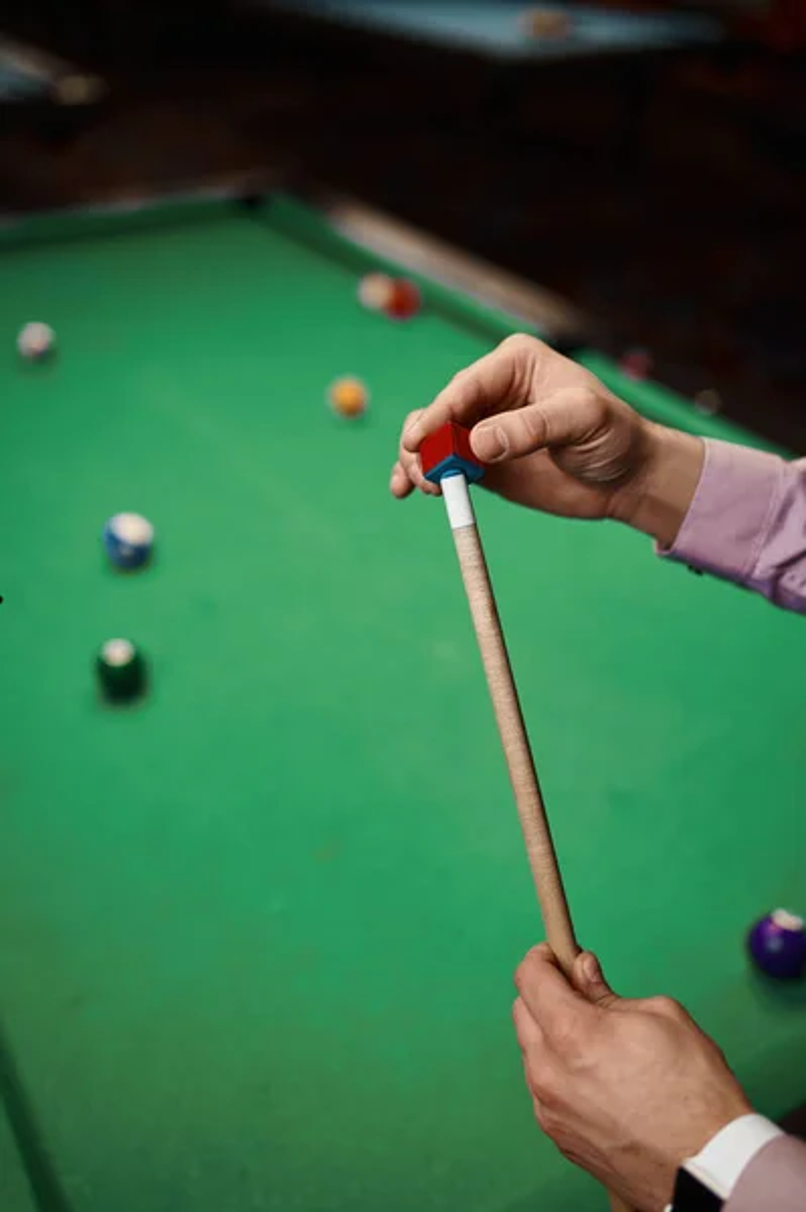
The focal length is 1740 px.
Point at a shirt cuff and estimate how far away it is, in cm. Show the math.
Pixel: (730, 512)
Endpoints: (708, 570), (752, 451)
Size in pixels = √((752 − 708)² + (570 − 451)²) = 127 px
Real size ≈ 7.1 cm
Depth = focal length × real size ÷ size in pixels = 1740 × 7.1 ÷ 127 = 97.3 cm
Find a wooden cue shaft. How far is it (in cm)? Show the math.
Pixel: (518, 748)
Endpoints: (465, 526), (566, 974)
Size in pixels = √((566 − 465)² + (974 − 526)²) = 459 px
Real size ≈ 19.9 cm
Depth = focal length × real size ÷ size in pixels = 1740 × 19.9 ÷ 459 = 75.4 cm
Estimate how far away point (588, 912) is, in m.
0.890
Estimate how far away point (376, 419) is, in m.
1.282
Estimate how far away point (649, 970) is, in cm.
86.0
